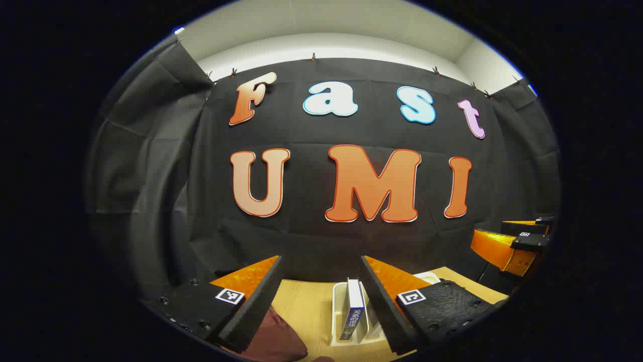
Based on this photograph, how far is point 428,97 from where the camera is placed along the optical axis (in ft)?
1.617

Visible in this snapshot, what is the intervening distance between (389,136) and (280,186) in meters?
0.443

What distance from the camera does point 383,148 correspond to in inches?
20.49

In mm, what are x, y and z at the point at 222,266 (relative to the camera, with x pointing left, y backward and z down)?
(432, -526, 422)

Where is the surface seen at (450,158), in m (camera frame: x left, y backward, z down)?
(-0.523, -0.482, -0.111)

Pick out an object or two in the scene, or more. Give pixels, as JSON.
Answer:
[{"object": "wooden table", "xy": [311, 306]}, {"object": "dark red schoolbag", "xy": [279, 339]}, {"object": "white slotted bookshelf", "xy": [337, 311]}]

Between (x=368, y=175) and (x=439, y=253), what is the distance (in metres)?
0.528

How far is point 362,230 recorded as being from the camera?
55.8cm

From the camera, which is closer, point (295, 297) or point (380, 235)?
point (295, 297)

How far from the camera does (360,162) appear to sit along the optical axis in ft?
1.724

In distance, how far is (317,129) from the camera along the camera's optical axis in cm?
54.7

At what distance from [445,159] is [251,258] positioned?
918 millimetres

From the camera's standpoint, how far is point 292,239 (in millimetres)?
575

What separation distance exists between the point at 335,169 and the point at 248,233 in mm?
447

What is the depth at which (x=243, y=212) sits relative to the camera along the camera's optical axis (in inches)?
22.52

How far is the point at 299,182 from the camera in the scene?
22.30 inches

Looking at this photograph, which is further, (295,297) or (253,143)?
(253,143)
